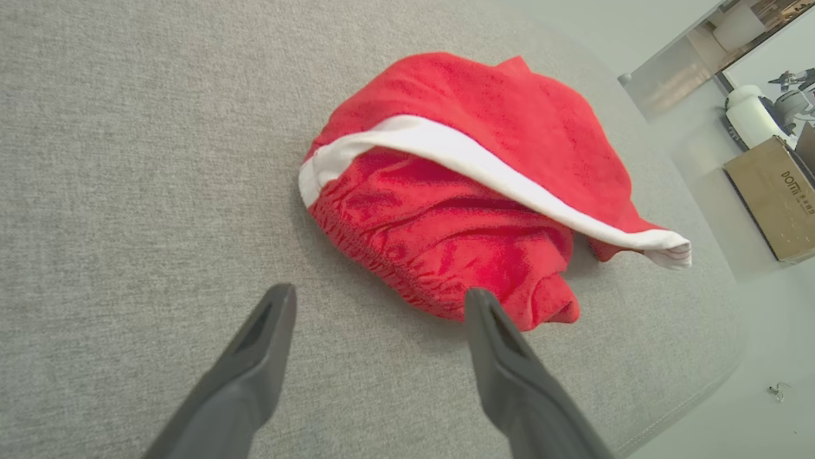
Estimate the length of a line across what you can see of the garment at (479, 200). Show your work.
Real size: about 14.2 cm
Endpoints: (385, 71), (568, 321)
Size in pixels = sqrt((568 - 385)^2 + (321 - 71)^2) = 310 px
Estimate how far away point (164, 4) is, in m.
0.206
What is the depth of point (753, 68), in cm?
344.1
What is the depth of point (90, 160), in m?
0.158
